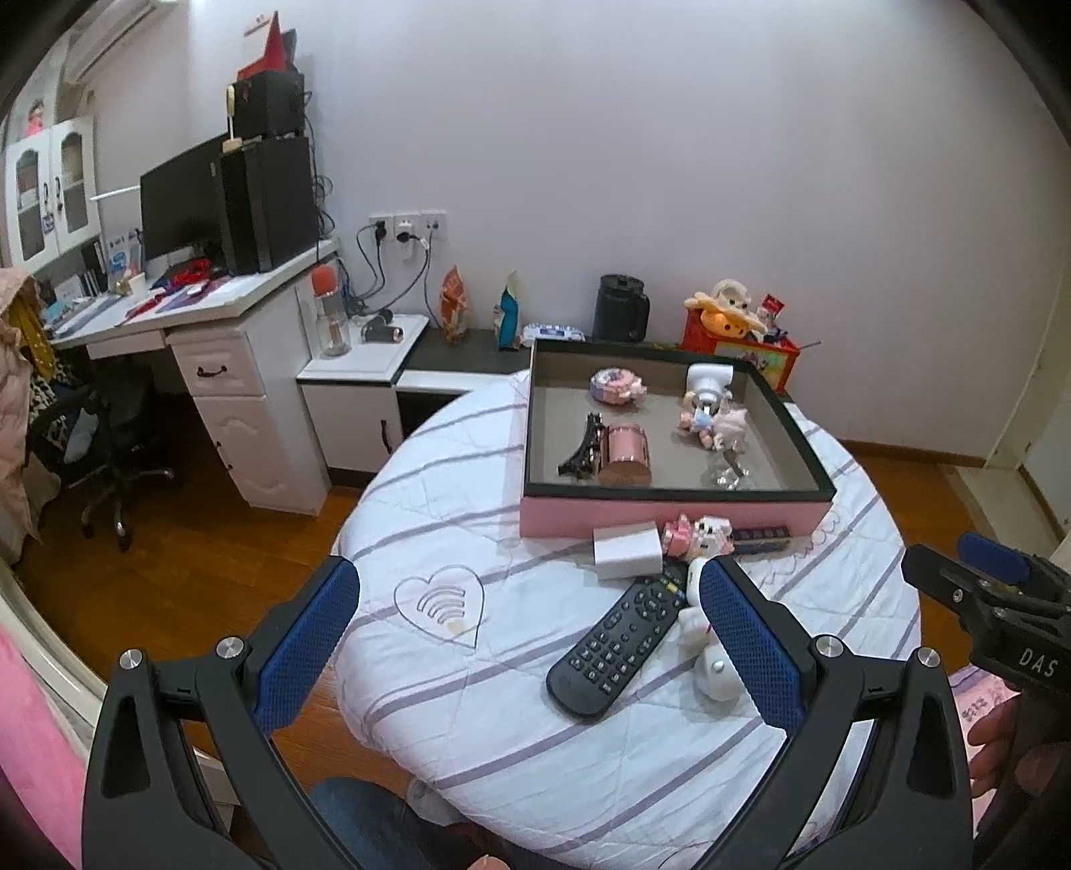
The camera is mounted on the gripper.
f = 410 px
Operator: Can you confirm whether the white box at (626, 551) is wider than 11 centimeters?
(a) No (b) Yes
Robot: a
Operator: Tell me the move, in the camera's own directions (left/right, up/down, forward/back), that brings the black remote at (589, 678) to where the white box at (626, 551) is.
(a) left 3 centimeters, down 7 centimeters, forward 6 centimeters (b) right 3 centimeters, down 7 centimeters, forward 6 centimeters (c) left 3 centimeters, up 7 centimeters, forward 6 centimeters (d) right 3 centimeters, up 7 centimeters, forward 6 centimeters
Robot: d
